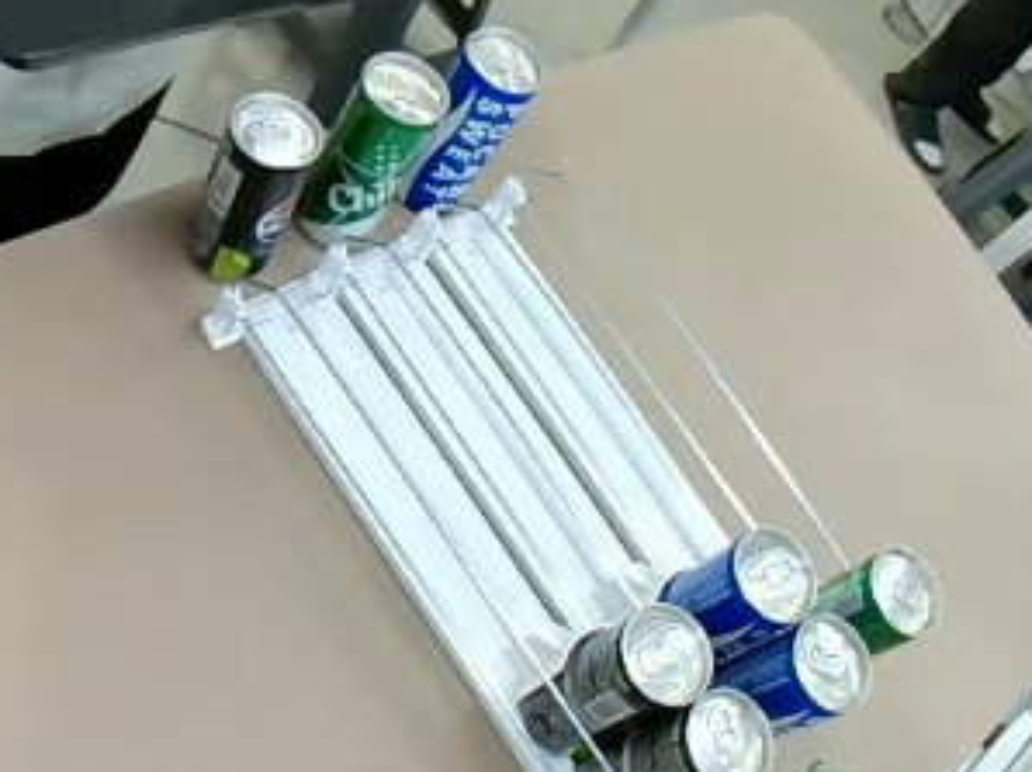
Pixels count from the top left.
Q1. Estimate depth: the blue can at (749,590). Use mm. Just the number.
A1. 600

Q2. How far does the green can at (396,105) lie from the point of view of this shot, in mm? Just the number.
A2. 668

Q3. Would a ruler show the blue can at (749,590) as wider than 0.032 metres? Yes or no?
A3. Yes.

